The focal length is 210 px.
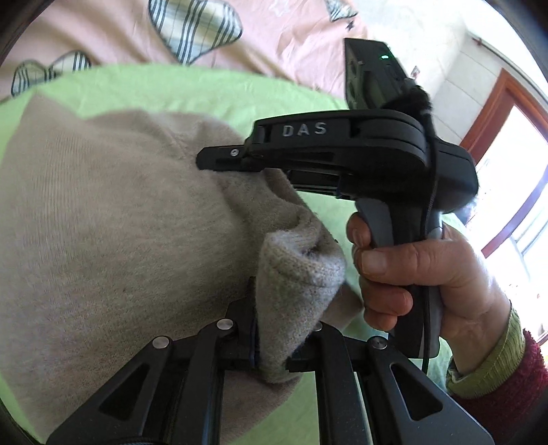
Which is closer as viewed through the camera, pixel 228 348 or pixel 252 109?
pixel 228 348

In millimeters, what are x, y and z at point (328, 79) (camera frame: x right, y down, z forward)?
(172, -443, 490)

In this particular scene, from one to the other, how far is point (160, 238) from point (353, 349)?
107 millimetres

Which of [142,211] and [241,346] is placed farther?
[142,211]

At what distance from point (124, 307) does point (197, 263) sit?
0.156ft

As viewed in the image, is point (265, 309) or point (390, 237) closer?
point (265, 309)

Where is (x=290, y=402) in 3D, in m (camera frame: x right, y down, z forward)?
(0.012, 0.108, 0.099)

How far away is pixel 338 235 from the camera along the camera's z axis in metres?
0.214

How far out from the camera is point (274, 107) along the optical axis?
332 mm

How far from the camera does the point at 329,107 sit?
46.4cm

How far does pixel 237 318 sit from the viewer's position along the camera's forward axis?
0.079 m

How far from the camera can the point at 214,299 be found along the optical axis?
10.9 cm

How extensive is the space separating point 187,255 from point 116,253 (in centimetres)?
4.1

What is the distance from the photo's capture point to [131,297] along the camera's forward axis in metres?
0.087

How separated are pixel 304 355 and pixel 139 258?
3.62 inches

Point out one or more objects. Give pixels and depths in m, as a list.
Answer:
- green sheet (192, 89): 0.255 m
- beige knit garment (113, 219): 0.097 m

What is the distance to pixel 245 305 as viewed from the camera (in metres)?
0.088

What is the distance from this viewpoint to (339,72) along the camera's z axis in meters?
0.489
